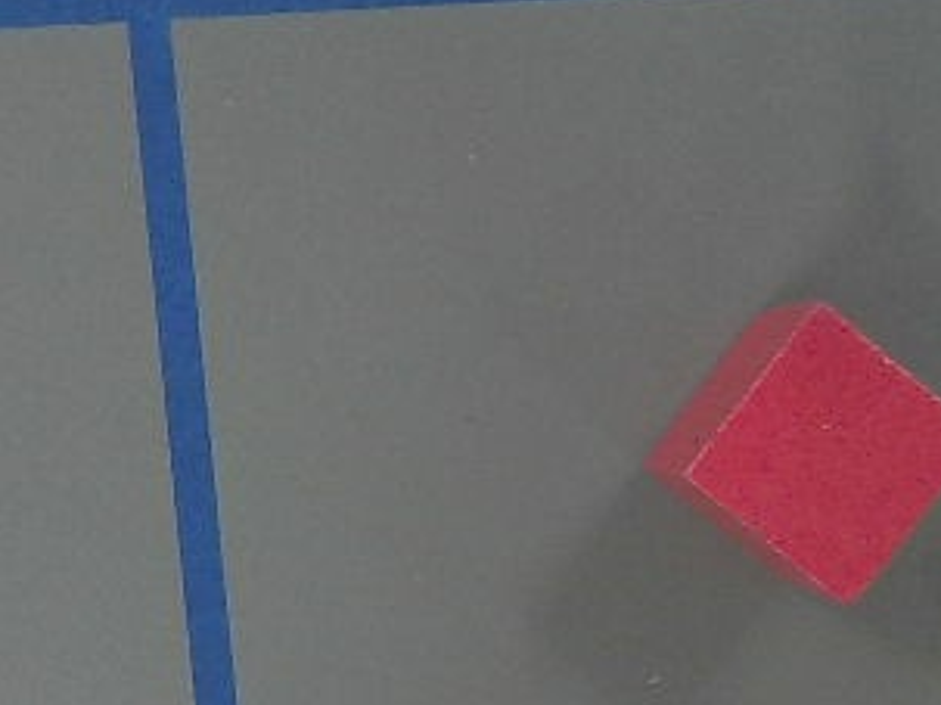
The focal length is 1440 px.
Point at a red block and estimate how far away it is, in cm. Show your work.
Pixel: (815, 448)
Edges: (745, 539), (885, 356)
Span in pixels = sqrt((885 - 745)^2 + (539 - 356)^2) = 230 px
Physical span ≈ 5.2 cm
Distance = focal length * physical span / span in pixels = 1440 * 5.2 / 230 = 32.6 cm
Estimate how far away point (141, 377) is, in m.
0.351
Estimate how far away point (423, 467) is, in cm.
36.1
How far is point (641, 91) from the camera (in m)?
0.364
